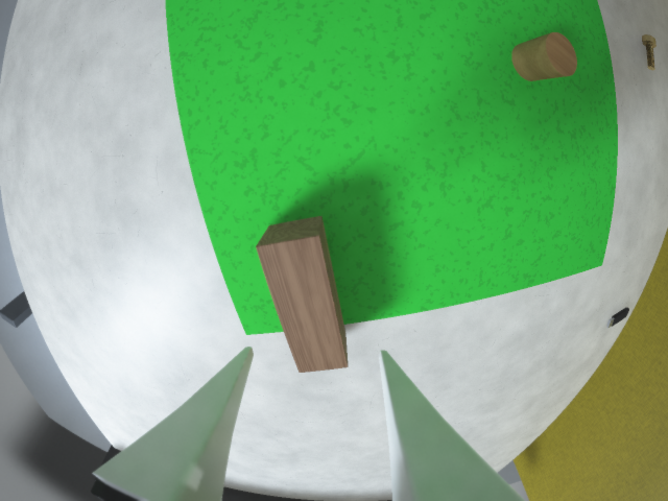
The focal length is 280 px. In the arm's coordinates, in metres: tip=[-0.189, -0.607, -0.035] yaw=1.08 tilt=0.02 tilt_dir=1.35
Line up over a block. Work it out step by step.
Block: pixel (305, 292)
Where the gripper would land: (319, 296)
Gap right in the image ≈ -0.008 m
Gap up in the image ≈ 0.002 m
Image right, in the arm's axes = (cos(yaw), sin(yaw)) = (cos(1.08), sin(1.08)) = (0.471, 0.882)
Image up, in the arm's axes = (-sin(yaw), cos(yaw)) = (-0.882, 0.471)
Move = gap right × image right + gap up × image up = -0.008 × (0.471, 0.882) + 0.002 × (-0.882, 0.471) = (-0.006, -0.006) m
Target = tip + move = (-0.189, -0.607) + (-0.006, -0.006) = (-0.195, -0.613) m
Distance to move = √((-0.006)² + (-0.006)²) = 0.008 m
Already lined up (within 0.02 m)? 0.008 < 0.02, so yes
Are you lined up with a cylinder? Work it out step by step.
Cylinder: pixel (545, 57)
Where the gripper would land: (319, 296)
Gap right in the image ≈ 0.139 m
Gap up in the image ≈ 0.159 m
Image right, in the arm's axes = (cos(yaw), sin(yaw)) = (cos(1.08), sin(1.08)) = (0.471, 0.882)
Image up, in the arm's axes = (-sin(yaw), cos(yaw)) = (-0.882, 0.471)
Move = gap right × image right + gap up × image up = 0.139 × (0.471, 0.882) + 0.159 × (-0.882, 0.471) = (-0.075, 0.197) m
Target = tip + move = (-0.189, -0.607) + (-0.075, 0.197) = (-0.264, -0.410) m
Distance to move = √((-0.075)² + 0.197²) = 0.211 m
Lined up (within 0.02 m)? 0.211 ≥ 0.02, so no
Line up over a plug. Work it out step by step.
Plug: pixel (618, 317)
Where the gripper would land: (319, 296)
Gap right in the image ≈ 0.404 m
Gap up in the image ≈ -0.086 m
Image right, in the arm's axes = (cos(yaw), sin(yaw)) = (cos(1.08), sin(1.08)) = (0.471, 0.882)
Image up, in the arm's axes = (-sin(yaw), cos(yaw)) = (-0.882, 0.471)
Move = gap right × image right + gap up × image up = 0.404 × (0.471, 0.882) + (-0.086) × (-0.882, 0.471) = (0.266, 0.316) m
Target = tip + move = (-0.189, -0.607) + (0.266, 0.316) = (0.077, -0.291) m
Distance to move = √(0.266² + 0.316²) = 0.413 m
Already lined up (within 0.02 m)? 0.413 ≥ 0.02, so no
